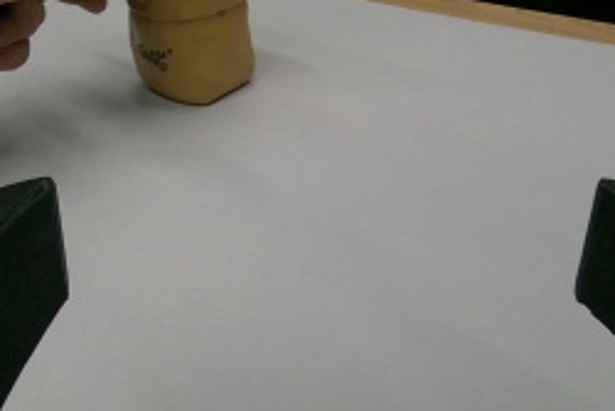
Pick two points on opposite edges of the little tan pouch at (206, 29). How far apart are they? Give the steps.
Actual size ~ 7.6 cm
Endpoints: (132, 38), (249, 24)
Apparent size = sqrt((249 - 132)**2 + (38 - 24)**2) = 118 px
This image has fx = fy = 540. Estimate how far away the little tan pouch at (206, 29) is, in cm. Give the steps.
Depth = focal length * actual size / apparent size = 540 * 7.6 / 118 = 34.8 cm
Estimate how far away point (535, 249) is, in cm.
22.1
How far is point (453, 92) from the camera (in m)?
0.334
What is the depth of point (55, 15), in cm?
52.1
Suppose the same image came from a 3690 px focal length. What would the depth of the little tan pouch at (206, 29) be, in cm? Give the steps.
Depth = focal length * actual size / apparent size = 3690 * 7.6 / 118 = 237.7 cm
